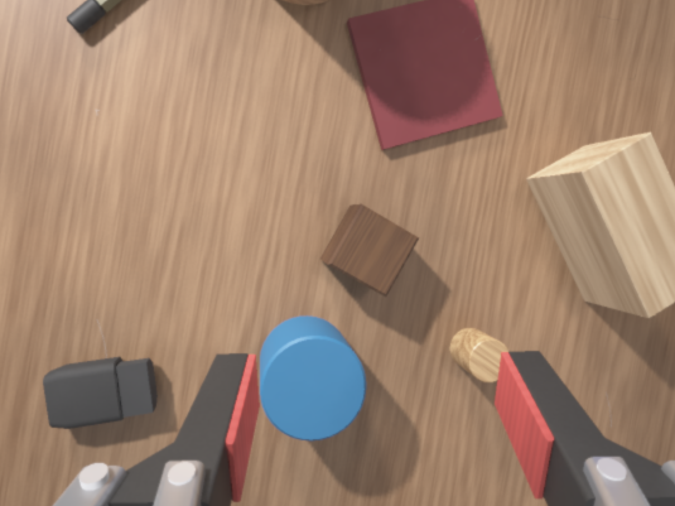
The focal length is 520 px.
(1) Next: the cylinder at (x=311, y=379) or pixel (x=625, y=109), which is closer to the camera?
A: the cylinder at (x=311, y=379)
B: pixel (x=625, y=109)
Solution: A
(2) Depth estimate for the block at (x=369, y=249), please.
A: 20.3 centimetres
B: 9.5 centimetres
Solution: A
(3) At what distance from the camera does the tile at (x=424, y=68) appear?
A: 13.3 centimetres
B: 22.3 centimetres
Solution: B
